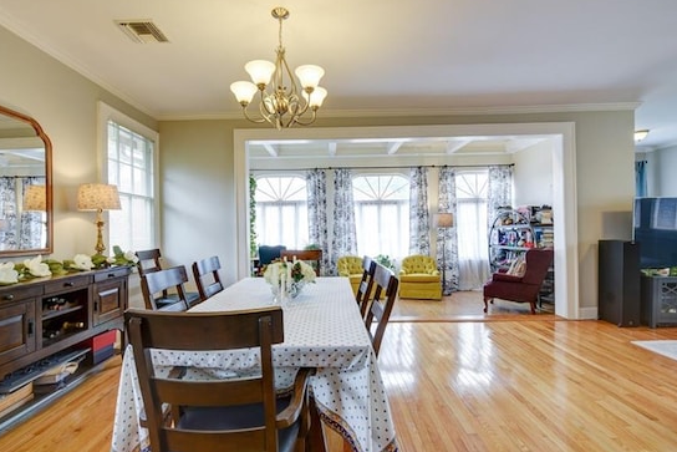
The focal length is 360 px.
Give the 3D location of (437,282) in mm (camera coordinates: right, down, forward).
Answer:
(1733, 995, 6426)

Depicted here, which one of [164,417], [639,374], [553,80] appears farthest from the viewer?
[553,80]

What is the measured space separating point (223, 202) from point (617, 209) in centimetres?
487

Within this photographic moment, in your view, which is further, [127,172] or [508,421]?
[127,172]

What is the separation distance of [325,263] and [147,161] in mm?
4002

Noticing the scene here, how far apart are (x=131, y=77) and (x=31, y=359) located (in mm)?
2530

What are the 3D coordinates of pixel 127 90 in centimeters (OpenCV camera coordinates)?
(-217, -139, 354)

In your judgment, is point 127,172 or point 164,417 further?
point 127,172

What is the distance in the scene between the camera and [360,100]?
4.09 m

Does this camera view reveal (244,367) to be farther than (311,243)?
No

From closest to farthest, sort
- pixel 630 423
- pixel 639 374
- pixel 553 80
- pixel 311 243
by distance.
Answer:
pixel 630 423
pixel 639 374
pixel 553 80
pixel 311 243

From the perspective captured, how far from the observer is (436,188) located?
7.48 meters

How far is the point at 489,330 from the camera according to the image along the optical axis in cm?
411

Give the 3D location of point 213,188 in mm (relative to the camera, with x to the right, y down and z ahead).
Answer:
(-1577, -467, 4389)

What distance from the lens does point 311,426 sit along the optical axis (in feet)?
5.10

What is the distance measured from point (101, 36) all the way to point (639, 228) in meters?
5.76

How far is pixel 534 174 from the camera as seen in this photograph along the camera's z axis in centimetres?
680

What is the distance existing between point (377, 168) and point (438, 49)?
453cm

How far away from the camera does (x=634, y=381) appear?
278cm

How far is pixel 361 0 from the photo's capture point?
7.49ft

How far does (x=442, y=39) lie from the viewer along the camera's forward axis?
9.22 feet

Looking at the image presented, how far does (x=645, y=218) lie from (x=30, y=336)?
5.94 m

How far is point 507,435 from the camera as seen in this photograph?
6.75 feet
